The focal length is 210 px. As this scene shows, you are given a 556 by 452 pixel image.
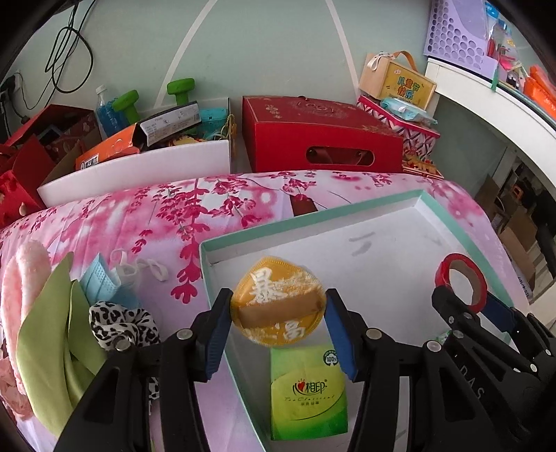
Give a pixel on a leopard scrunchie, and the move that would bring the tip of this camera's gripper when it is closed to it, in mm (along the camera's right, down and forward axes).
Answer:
[117, 323], offset (-85, 10, -46)

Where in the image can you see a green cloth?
(45, 347)

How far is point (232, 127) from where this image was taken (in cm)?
37.3

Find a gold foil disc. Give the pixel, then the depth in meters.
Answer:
(278, 303), 0.103 meters

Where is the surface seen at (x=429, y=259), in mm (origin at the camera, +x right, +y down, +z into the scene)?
(175, 23, 199)

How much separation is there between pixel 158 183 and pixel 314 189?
222mm

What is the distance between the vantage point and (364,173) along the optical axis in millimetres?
312

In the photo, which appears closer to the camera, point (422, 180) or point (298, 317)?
point (298, 317)

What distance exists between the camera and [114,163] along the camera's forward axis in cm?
23.2

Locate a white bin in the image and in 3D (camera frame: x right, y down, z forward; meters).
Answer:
[138, 166], at (-0.199, -0.104, 0.248)

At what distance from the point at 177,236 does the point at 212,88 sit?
454 millimetres

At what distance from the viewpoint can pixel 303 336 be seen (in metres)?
0.112

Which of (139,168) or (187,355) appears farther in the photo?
(139,168)

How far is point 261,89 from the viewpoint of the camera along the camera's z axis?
1.517 ft

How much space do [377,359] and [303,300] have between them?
51 millimetres

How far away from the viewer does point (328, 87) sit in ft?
1.576

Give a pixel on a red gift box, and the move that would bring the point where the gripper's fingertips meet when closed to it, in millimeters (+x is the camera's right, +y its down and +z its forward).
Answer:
(319, 138), offset (75, -210, 210)

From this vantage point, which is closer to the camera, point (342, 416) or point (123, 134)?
point (342, 416)

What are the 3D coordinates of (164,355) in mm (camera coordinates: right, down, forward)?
(-40, 41, 60)

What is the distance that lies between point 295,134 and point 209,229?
0.744 feet

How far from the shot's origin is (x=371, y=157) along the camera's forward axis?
1.250ft

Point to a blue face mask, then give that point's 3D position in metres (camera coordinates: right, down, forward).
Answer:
(100,284), at (-0.116, 0.030, 0.103)

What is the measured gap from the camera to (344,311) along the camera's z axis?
0.305ft
